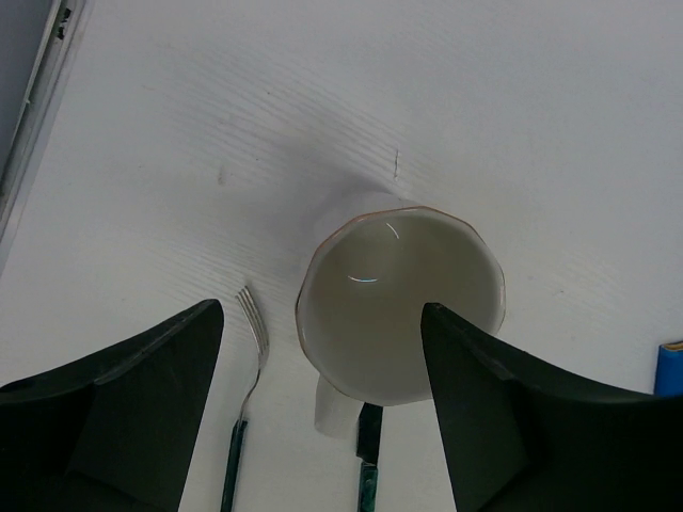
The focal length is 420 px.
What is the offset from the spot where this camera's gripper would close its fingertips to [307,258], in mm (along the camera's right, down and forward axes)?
(-13, -20, 121)

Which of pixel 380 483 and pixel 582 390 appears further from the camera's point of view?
pixel 380 483

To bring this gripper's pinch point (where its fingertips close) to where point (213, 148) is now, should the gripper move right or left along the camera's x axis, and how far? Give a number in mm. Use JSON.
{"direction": "left", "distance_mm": 68}

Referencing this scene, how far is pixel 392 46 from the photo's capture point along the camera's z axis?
0.242 meters

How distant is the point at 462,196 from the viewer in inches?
10.55

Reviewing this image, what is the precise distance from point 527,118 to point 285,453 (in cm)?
28.4

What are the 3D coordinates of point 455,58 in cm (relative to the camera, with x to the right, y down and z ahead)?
(7.0, -12.2, 24.7)

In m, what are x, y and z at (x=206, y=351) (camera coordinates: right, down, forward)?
(-0.042, 0.028, 0.133)

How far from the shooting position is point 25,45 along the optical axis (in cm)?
23.3

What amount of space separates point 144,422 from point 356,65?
222mm

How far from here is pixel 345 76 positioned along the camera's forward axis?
244 millimetres

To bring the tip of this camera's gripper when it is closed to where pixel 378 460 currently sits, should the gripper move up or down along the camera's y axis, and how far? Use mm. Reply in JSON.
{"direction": "down", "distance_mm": 133}

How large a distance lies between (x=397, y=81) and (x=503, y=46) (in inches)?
2.63

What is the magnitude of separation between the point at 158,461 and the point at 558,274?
275mm

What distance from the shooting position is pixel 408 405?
1.000ft

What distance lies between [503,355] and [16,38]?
0.294m

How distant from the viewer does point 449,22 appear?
241 mm

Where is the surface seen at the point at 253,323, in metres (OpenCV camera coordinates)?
(-0.056, 0.040, 0.279)

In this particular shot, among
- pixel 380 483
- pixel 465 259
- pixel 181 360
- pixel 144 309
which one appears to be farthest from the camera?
pixel 380 483

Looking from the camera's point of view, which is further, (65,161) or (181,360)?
(65,161)

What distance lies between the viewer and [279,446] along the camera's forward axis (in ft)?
0.999

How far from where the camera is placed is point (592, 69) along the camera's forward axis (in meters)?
0.254

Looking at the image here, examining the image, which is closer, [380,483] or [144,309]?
[144,309]

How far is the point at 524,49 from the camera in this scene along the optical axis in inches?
9.78

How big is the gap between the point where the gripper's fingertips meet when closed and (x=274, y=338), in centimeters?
14.2

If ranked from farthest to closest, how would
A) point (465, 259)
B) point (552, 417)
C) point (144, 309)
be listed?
point (144, 309), point (465, 259), point (552, 417)
